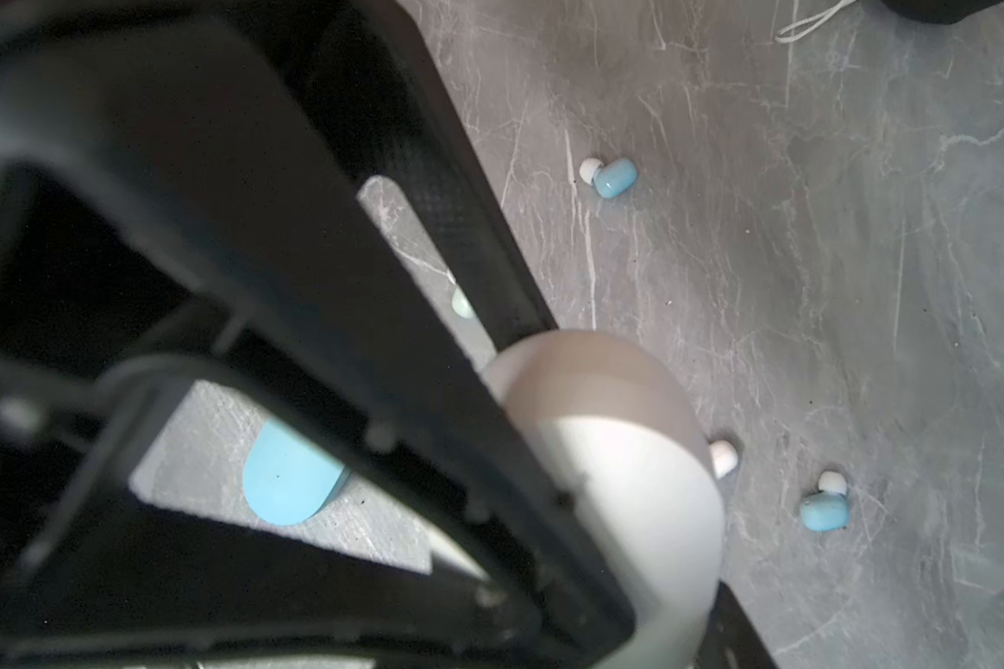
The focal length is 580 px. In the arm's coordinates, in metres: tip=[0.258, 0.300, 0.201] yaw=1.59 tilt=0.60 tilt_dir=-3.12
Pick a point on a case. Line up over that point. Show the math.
Case: at (618, 497)
Spot straight below the gripper: (570, 610)
Error right in the image ≈ 0.006 m
Error up in the image ≈ 0.022 m
Image right, in the arm's axes = (cos(yaw), sin(yaw)) = (cos(1.59), sin(1.59)) = (-0.019, 1.000)
Image up, in the arm's axes = (-sin(yaw), cos(yaw)) = (-1.000, -0.019)
Move = error right × image right + error up × image up = 0.006 × (-0.019, 1.000) + 0.022 × (-1.000, -0.019) = (-0.022, 0.006) m
Target = tip + move = (0.258, 0.300) + (-0.022, 0.006) = (0.236, 0.306) m
Distance to move = √((-0.022)² + 0.006²) = 0.023 m
Lined up to begin with (within 0.02 m)? 0.023 ≥ 0.02, so no
